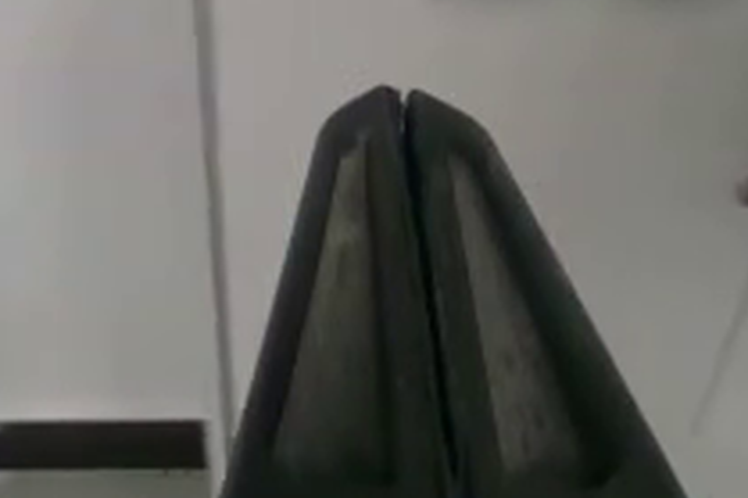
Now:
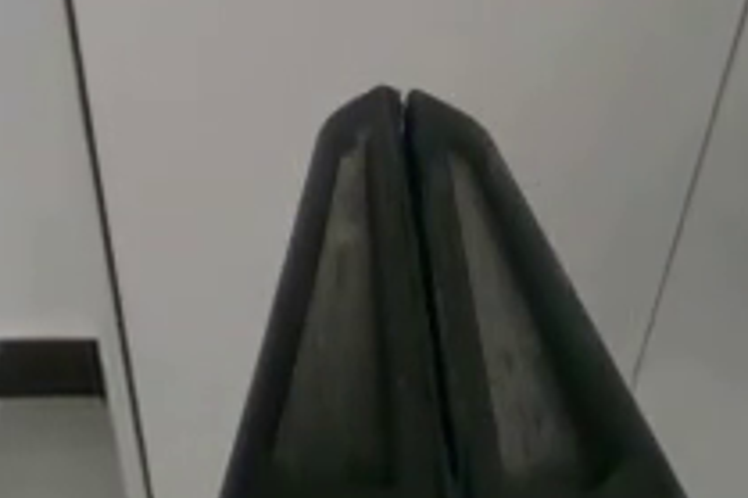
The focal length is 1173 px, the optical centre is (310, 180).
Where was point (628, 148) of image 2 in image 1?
[659, 346]
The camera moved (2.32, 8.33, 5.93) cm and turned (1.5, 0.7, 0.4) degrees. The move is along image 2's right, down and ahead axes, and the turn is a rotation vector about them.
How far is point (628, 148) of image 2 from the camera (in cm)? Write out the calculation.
In image 1: (659, 346)
Lens distortion: small
Corrected for the turn = (659, 346) rotated by (-1.5, -0.7, -0.4) degrees = (646, 374)
Shift in y = 374 - 148 = 226 px
Pixels from centre = 374 - 180 = 194 px
Depth = (focal length * move down - pixels from centre * move ahead) / shift = (1173 * 8.33 - 194 * 5.93) / 226 = (9771.09 - 1150.42) / 226 = 8620.67 / 226 = 38.1 cm
